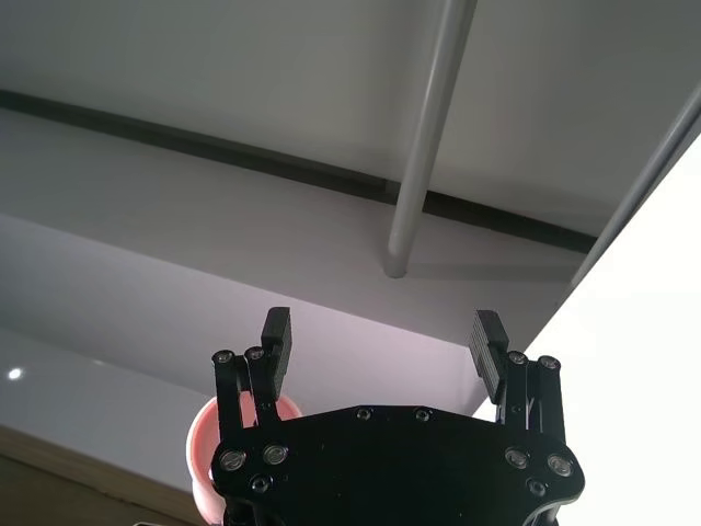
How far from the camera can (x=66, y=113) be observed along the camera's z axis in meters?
1.191

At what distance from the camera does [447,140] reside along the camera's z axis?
2.961 feet

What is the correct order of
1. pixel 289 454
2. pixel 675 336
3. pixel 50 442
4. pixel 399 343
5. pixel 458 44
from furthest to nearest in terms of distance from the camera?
pixel 50 442 → pixel 399 343 → pixel 458 44 → pixel 675 336 → pixel 289 454

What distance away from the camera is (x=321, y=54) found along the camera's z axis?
862mm

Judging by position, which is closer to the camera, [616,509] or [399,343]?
[616,509]

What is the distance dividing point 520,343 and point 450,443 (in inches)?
29.37

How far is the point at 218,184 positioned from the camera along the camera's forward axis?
1.039 m

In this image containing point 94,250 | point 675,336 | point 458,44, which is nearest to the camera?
point 675,336

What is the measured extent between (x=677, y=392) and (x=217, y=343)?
900 millimetres

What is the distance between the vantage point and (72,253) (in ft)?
2.988

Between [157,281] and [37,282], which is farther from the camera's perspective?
[37,282]

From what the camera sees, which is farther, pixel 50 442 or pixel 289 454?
pixel 50 442

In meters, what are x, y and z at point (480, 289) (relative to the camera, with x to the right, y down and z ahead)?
(0.260, 0.045, 0.882)

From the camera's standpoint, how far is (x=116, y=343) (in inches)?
45.98

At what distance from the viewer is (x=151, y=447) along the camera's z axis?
1156 millimetres

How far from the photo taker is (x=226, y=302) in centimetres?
88.0

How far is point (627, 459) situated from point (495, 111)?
2.238 ft

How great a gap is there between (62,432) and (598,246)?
1370 mm

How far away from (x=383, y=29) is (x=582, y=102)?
392 millimetres

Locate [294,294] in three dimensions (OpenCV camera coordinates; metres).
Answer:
(-0.112, 0.050, 0.818)

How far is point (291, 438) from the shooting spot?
0.361 feet

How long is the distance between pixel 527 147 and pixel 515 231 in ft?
0.747

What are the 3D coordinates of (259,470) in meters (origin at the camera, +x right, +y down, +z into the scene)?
(-0.022, 0.048, 0.102)
